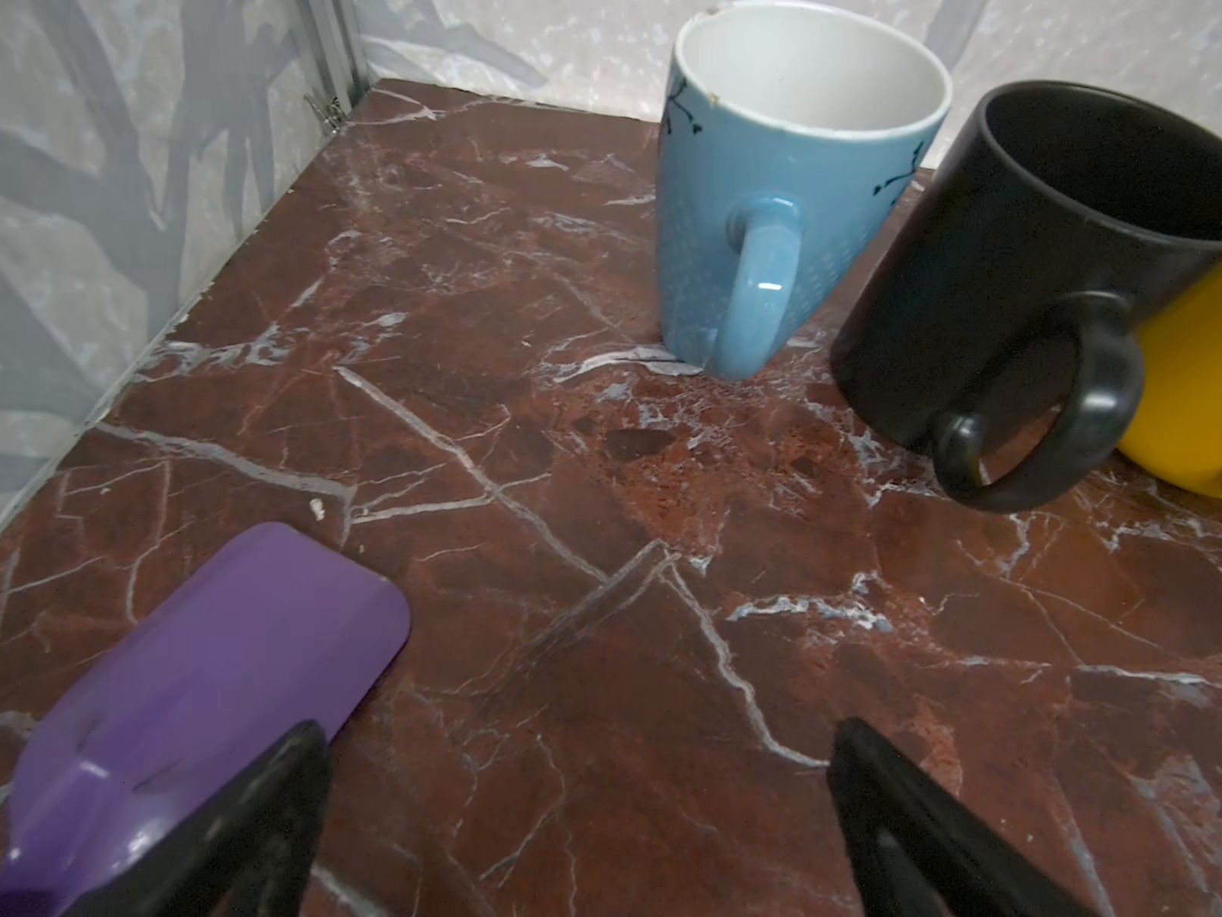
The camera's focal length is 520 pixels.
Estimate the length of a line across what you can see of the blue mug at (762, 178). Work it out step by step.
Actual size ≈ 7.4 cm
Edges: (661, 118), (869, 243)
Size in the image = √((869 - 661)² + (243 - 118)²) = 243 px
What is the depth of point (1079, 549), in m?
0.193
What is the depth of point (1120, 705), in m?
0.165
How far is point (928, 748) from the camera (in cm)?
15.6
